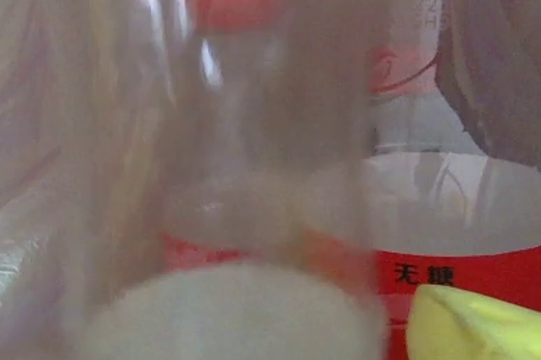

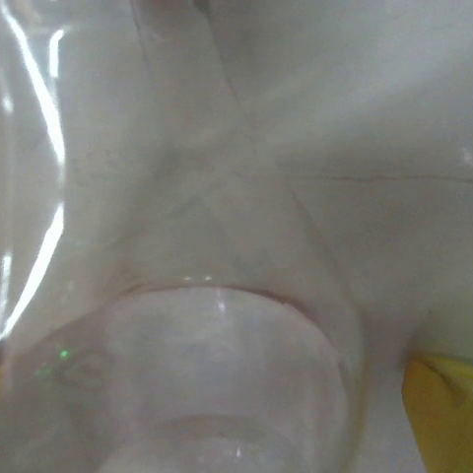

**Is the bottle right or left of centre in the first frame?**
right

